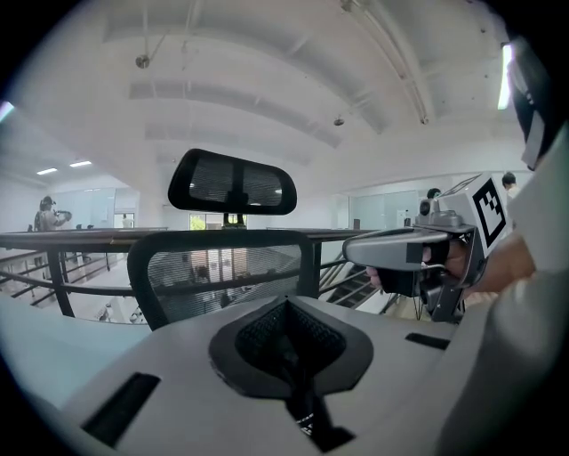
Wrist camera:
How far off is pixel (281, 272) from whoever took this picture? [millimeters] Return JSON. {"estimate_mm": 436}
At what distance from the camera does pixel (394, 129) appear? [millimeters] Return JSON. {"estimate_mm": 2261}
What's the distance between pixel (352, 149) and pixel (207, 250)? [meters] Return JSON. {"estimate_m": 4.321}
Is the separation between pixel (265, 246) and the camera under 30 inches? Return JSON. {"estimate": true}
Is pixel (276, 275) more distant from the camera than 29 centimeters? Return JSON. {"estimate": true}
